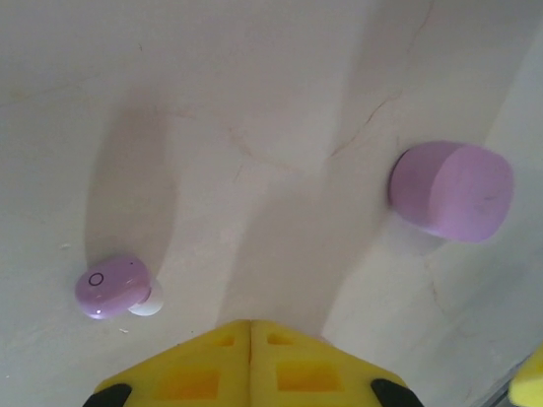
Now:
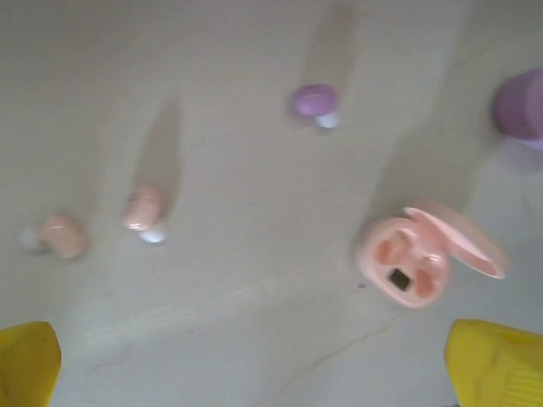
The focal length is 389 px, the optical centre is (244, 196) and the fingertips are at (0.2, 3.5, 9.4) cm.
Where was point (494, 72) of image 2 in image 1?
[389, 140]
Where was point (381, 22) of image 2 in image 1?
[214, 115]
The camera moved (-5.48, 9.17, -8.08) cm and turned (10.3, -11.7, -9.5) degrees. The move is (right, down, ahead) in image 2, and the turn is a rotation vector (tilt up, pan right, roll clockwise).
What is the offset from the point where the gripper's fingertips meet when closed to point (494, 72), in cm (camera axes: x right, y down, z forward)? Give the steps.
In image 1: (389, 140)
Lens distortion: small
Without the rotation = (389, 140) rotated by (-10.3, 11.7, 9.5) degrees = (490, 242)
Shift in y = 242 - 72 = 170 px
Pixels from centre = 242 - 196 = 46 px
Depth = (focal length * move down - pixels from centre * move ahead) / shift = (389 * 9.17 - 46 * (-8.08)) / 170 = (3567.13 - (-371.68)) / 170 = 3938.81 / 170 = 23.2 cm
Right of the camera ≈ 15.1 cm
Down from the camera ≈ -7.5 cm
Offset = (right, down, depth) - fingertips = (15.1, -7.5, 23.2) - (0.2, 3.5, 9.4) = (14.9, -11.0, 13.8) cm
Between the fingers? no
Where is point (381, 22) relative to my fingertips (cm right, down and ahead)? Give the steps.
In image 1: (214, 115)
Lens distortion: small
Without the rotation = (214, 115) rotated by (-10.3, 11.7, 9.5) degrees = (301, 188)
Shift in y = 188 - 22 = 166 px
Pixels from centre = 188 - 196 = -8 px
Depth = (focal length * move down - pixels from centre * move ahead) / shift = (389 * 9.17 - (-8) * (-8.08)) / 166 = (3567.13 - 64.64) / 166 = 3502.49 / 166 = 21.1 cm
Right of the camera ≈ 7.5 cm
Down from the camera ≈ -9.6 cm
Offset = (right, down, depth) - fingertips = (7.5, -9.6, 21.1) - (0.2, 3.5, 9.4) = (7.3, -13.1, 11.7) cm
Between the fingers? no
